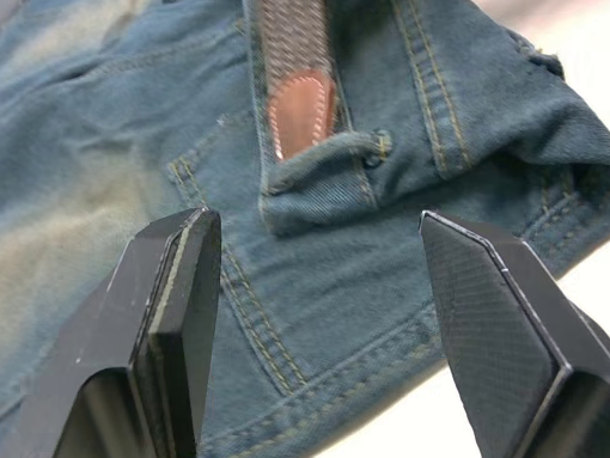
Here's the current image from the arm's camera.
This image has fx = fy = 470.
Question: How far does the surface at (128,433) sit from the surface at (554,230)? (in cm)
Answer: 14.3 centimetres

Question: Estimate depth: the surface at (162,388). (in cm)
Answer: It's 6.4 centimetres away.

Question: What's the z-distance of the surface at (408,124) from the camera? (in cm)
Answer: The camera is 17.8 centimetres from the surface at (408,124).

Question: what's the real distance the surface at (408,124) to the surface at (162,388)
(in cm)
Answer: 14.2 centimetres

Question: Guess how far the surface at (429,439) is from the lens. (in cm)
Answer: Roughly 14.0 centimetres from the viewpoint.

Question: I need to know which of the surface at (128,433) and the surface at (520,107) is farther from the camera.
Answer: The surface at (520,107) is further.

